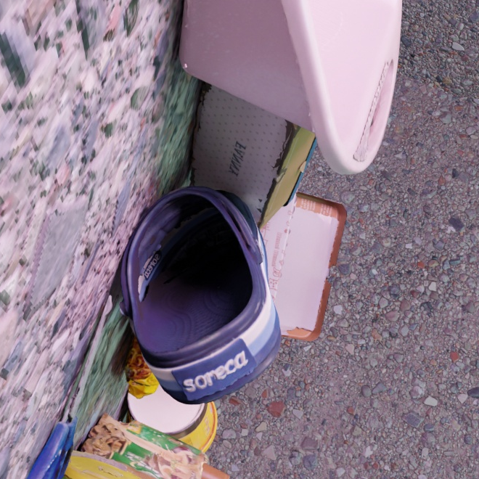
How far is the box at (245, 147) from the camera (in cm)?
54.3
